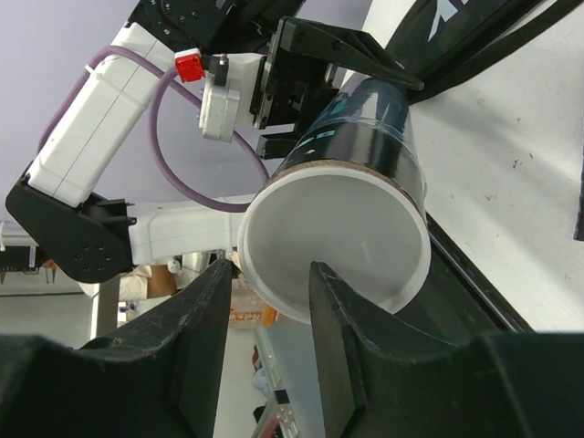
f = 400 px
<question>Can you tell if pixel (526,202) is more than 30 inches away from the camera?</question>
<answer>No.</answer>
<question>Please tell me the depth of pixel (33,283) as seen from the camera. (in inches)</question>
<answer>Close to 111.8 inches.</answer>
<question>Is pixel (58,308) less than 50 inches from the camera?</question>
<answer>No.</answer>
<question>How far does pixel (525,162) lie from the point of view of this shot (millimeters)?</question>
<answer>Roughly 379 millimeters from the viewpoint.</answer>
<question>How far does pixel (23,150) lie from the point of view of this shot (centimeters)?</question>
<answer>Estimated at 62.5 centimeters.</answer>
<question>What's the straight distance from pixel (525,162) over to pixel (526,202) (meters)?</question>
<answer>Around 0.037 meters.</answer>
